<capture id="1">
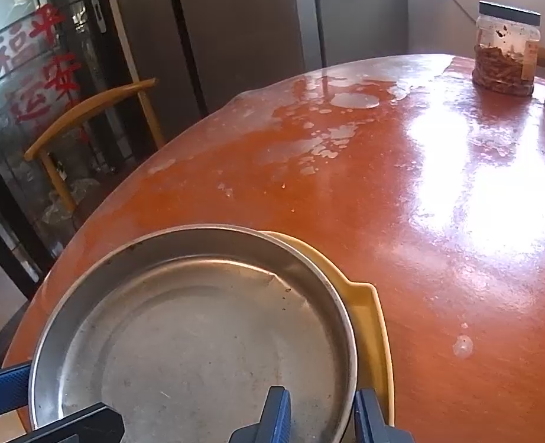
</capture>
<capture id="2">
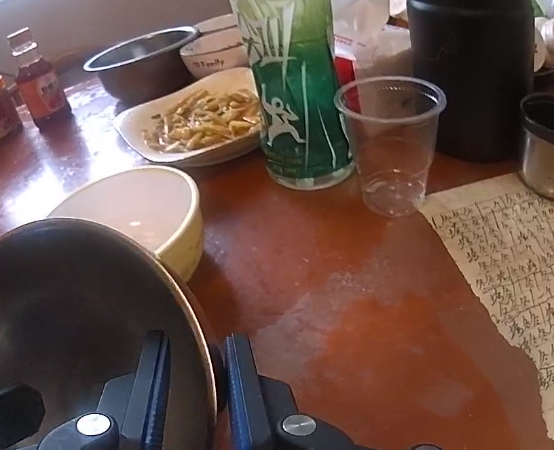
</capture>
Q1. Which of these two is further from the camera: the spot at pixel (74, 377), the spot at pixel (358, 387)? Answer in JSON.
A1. {"answer": "spot at pixel (358, 387)"}

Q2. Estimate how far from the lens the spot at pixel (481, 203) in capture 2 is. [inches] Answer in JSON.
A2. {"answer_in": 10.2}

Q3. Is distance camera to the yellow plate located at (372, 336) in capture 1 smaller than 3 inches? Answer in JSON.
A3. {"answer": false}

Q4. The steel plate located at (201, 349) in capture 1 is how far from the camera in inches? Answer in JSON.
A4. {"answer_in": 5.9}

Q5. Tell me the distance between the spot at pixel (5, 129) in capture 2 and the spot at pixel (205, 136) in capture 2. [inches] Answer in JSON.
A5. {"answer_in": 15.2}

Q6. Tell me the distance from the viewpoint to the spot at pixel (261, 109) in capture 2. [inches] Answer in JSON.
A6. {"answer_in": 10.9}

